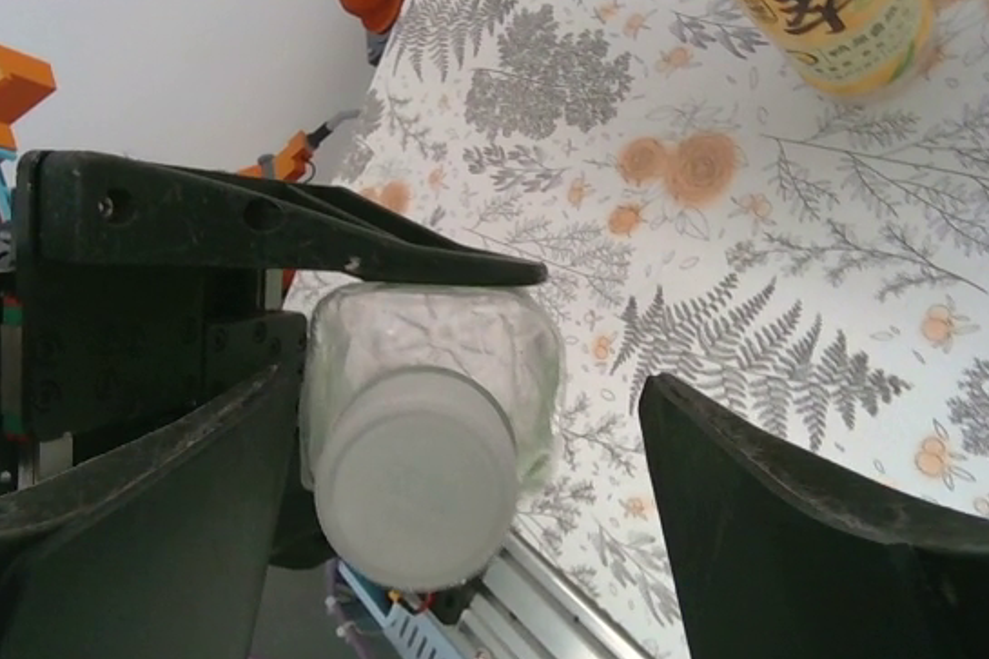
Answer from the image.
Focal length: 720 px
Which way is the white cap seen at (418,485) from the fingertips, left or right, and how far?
left: 0.7cm
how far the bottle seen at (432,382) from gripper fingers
3.5cm
